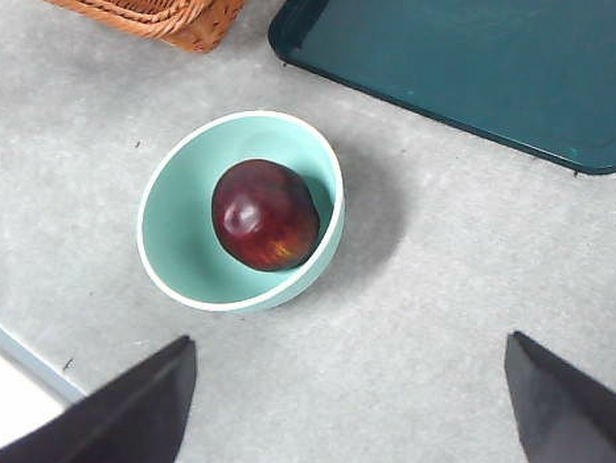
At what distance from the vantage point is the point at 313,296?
0.36 m

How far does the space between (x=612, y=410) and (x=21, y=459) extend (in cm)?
8.2

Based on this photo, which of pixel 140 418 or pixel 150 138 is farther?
pixel 150 138

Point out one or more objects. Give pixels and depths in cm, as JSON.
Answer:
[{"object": "bowl", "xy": [169, 226], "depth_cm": 35.8}, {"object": "tray", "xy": [505, 27], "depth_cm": 38.1}, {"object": "plum", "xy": [263, 213], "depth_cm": 32.2}]

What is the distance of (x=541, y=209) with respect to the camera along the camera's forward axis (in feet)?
1.09

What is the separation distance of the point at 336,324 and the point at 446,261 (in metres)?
0.07

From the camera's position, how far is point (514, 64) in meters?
0.37

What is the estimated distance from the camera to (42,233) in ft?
1.45

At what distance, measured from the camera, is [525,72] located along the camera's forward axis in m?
0.36

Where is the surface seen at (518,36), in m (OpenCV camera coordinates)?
(0.137, -0.127, 0.375)

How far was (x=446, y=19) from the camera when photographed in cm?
39.8

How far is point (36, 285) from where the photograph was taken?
424 millimetres

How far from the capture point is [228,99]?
43.6 centimetres

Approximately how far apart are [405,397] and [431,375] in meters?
0.02

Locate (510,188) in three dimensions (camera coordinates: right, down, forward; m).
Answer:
(0.119, -0.025, 0.341)

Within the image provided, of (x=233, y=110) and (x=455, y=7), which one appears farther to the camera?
(x=233, y=110)

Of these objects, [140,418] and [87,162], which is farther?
[87,162]

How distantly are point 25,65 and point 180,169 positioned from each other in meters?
0.25
